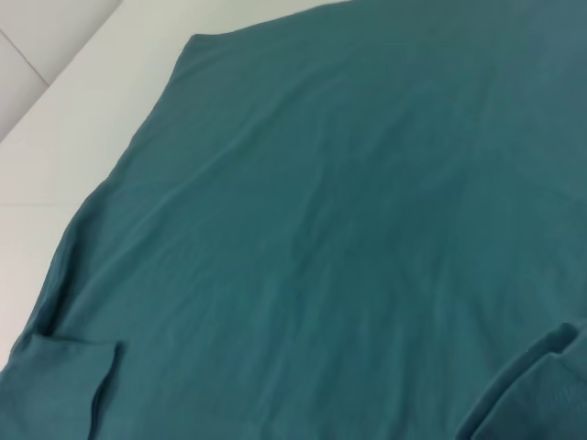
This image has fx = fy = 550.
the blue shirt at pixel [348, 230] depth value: 376 mm
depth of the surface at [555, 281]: 290 mm
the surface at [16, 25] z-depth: 774 mm
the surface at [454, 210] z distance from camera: 350 mm
